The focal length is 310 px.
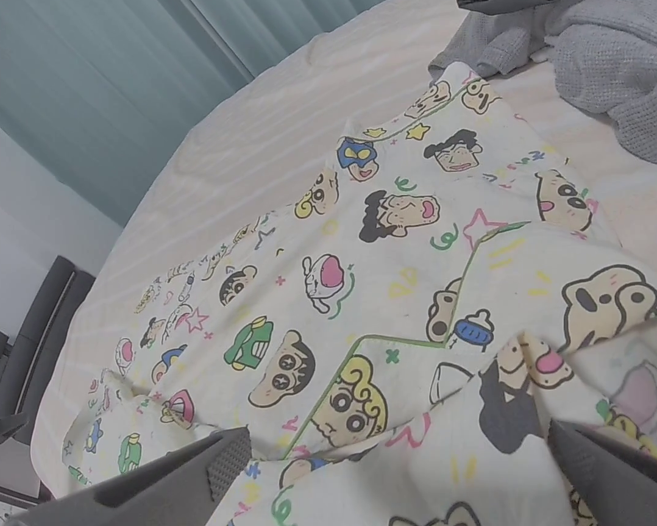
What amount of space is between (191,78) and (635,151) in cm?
180.7

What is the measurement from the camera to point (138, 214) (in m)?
0.99

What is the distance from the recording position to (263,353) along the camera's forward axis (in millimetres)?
225

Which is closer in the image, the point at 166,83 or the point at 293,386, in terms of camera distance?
the point at 293,386

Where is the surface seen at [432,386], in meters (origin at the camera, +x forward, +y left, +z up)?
(0.131, -0.046, -0.056)

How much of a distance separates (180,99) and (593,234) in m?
1.90

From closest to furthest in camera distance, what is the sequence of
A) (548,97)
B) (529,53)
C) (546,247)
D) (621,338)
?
1. (621,338)
2. (546,247)
3. (548,97)
4. (529,53)

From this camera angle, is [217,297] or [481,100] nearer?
[481,100]

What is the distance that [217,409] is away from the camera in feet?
0.72

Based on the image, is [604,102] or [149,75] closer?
[604,102]

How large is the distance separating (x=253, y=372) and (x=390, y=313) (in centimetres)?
11.2

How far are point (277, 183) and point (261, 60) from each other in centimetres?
133.3

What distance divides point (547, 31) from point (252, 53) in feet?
4.92

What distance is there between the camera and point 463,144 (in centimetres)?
21.9

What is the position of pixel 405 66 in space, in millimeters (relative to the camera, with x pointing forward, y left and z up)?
(388, -97, 275)

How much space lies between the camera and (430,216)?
20.1cm

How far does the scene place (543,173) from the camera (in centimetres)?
15.3

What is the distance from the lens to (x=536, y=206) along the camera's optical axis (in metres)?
0.14

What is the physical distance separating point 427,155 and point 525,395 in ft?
0.66

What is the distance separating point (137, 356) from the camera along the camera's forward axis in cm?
35.3

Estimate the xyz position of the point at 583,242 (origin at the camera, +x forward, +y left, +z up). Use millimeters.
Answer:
(108, -109, 10)

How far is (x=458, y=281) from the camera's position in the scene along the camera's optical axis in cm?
16.0

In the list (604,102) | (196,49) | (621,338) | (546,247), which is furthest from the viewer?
(196,49)
